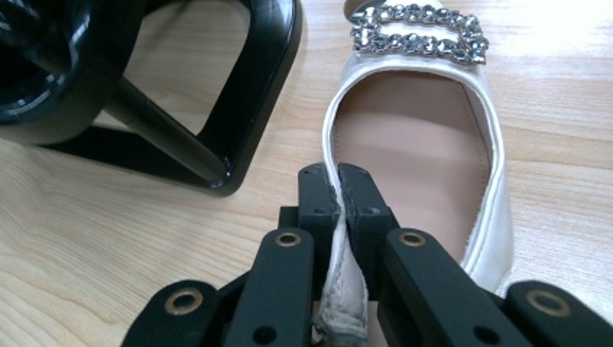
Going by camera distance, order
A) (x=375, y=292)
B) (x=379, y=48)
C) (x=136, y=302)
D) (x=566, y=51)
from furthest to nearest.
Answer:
(x=136, y=302)
(x=566, y=51)
(x=379, y=48)
(x=375, y=292)

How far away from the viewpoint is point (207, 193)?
0.200m

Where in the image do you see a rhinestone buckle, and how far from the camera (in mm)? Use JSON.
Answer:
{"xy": [419, 33], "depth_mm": 126}

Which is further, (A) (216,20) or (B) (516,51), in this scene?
(A) (216,20)

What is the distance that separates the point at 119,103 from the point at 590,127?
0.206 meters

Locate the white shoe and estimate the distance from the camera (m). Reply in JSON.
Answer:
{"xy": [425, 145], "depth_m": 0.159}

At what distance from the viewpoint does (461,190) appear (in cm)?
14.2

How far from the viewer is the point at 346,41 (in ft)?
0.712

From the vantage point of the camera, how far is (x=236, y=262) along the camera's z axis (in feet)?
0.572

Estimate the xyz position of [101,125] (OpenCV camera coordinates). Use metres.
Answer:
(-0.178, -0.042, 0.272)

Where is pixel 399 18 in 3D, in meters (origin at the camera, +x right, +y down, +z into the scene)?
(0.039, -0.064, 0.129)

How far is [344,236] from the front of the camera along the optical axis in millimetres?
86

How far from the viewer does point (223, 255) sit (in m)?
0.179

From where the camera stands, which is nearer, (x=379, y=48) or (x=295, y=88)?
(x=379, y=48)

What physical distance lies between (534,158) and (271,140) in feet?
0.464

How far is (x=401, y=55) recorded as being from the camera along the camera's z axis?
0.414 feet

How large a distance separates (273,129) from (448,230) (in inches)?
4.73

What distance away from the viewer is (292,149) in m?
0.193

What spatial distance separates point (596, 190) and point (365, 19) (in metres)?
0.121
